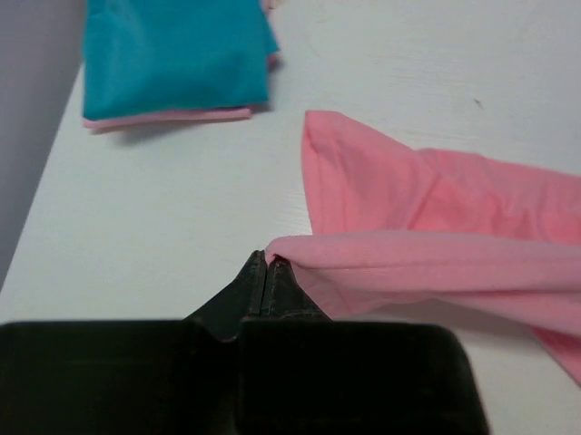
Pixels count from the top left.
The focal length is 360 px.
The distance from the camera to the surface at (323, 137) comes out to 35 cm.
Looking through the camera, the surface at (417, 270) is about 23 cm away.
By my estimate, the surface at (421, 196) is 31 cm from the camera.
